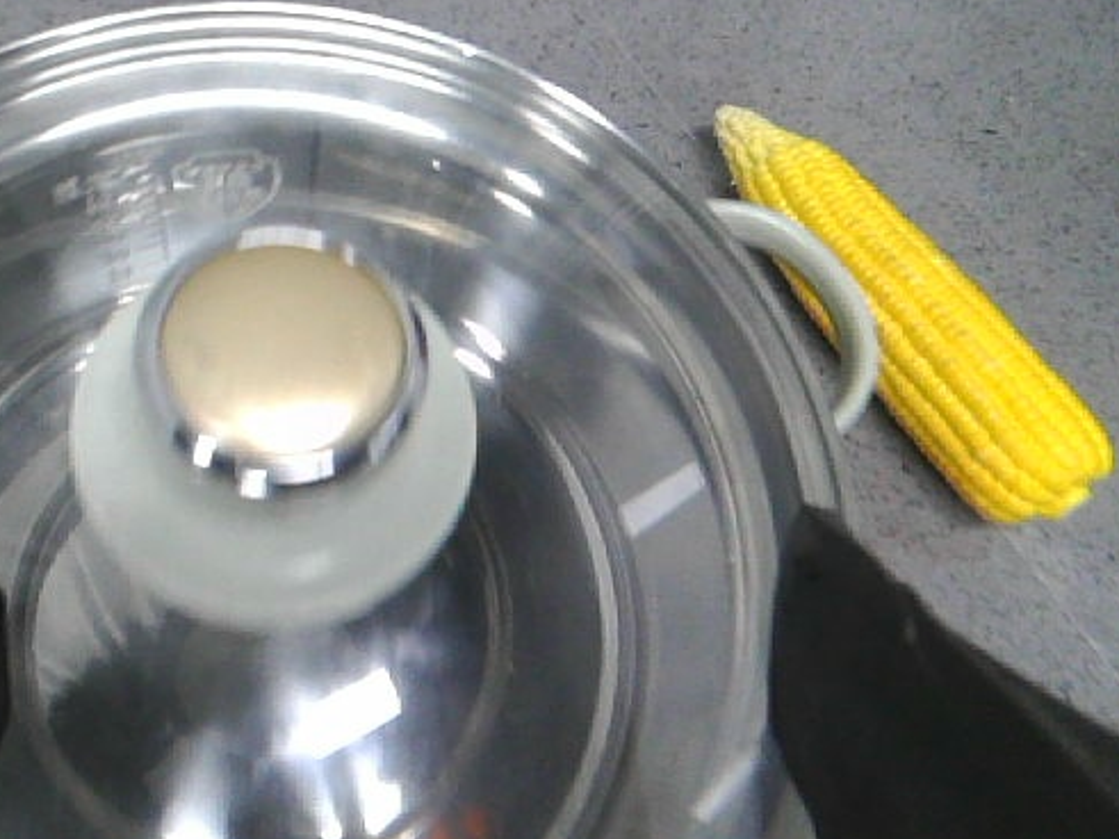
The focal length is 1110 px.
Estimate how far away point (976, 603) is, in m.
0.377
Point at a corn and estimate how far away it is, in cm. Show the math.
Position in the image: (1001, 425)
Opposite edges: (715, 116), (1074, 504)
Size in the image = √((1074 - 715)² + (504 - 116)²) = 529 px
Real size ≈ 18.3 cm
Depth = focal length × real size / size in the image = 1110 × 18.3 / 529 = 38.4 cm
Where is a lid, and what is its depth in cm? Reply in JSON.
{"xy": [500, 717], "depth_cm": 28.3}
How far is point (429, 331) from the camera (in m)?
0.186
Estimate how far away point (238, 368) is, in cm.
16.6
